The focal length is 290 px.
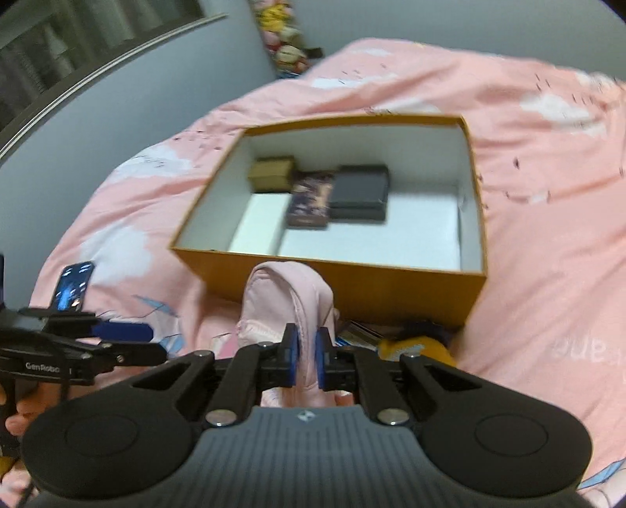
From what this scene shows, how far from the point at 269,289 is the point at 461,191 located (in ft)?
0.980

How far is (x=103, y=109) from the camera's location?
971mm

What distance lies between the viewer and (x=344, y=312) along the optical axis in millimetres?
288

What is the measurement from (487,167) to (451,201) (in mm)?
99

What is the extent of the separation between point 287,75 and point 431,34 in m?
1.058

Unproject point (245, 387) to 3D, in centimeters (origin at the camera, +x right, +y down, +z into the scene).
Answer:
(-1.6, 3.1, 6.8)

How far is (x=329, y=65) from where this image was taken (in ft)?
2.599

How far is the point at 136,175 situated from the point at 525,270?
0.610 meters

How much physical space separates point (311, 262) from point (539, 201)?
326 mm

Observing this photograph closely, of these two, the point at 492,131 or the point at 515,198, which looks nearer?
the point at 515,198

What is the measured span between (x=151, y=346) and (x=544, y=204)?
0.427m

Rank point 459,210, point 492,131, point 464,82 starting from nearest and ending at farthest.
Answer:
point 459,210 → point 492,131 → point 464,82

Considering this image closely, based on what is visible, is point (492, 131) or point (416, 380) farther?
point (492, 131)

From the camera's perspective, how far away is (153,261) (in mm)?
330

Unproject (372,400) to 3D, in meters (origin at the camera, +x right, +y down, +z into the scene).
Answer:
(0.015, 0.031, 0.061)

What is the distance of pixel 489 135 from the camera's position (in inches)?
14.74

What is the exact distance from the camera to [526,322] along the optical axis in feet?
0.636

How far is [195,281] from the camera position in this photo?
35.5 centimetres

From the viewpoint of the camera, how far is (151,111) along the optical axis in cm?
120.0

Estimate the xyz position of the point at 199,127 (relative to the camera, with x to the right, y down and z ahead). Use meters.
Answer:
(-0.274, -0.346, 0.648)

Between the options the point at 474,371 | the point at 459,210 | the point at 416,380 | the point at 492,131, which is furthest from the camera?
the point at 492,131

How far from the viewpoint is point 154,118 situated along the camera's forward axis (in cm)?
123.6

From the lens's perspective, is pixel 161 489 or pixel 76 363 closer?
pixel 161 489
